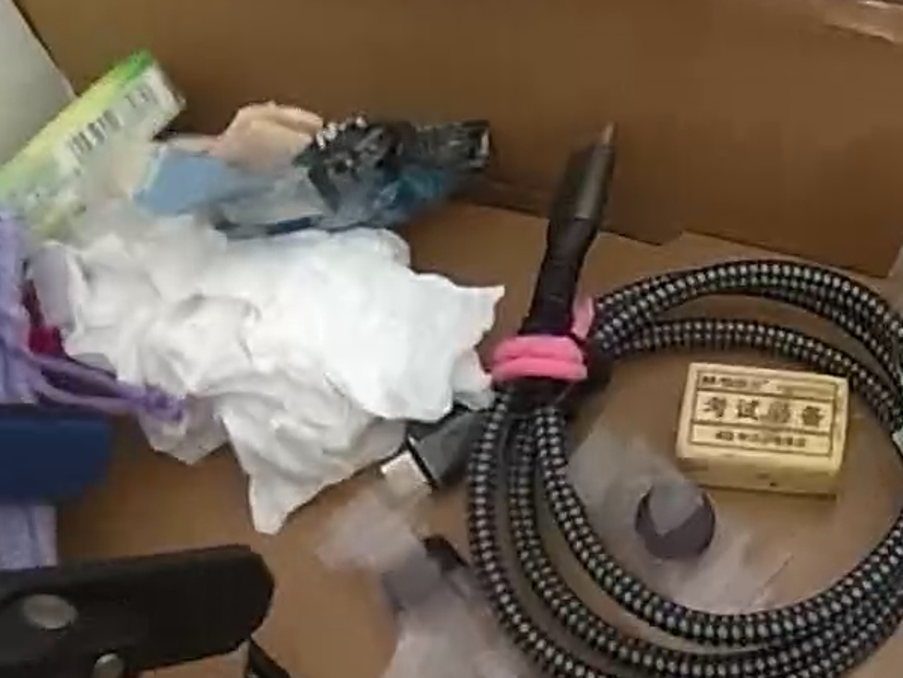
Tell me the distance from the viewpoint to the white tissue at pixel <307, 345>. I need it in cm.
That's 21.1 cm.
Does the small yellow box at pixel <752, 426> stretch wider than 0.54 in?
yep
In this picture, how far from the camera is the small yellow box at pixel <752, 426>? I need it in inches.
The camera is 8.1 in from the small yellow box at pixel <752, 426>.
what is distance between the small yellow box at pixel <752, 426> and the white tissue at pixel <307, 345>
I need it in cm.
Around 8.6 cm, point to point.
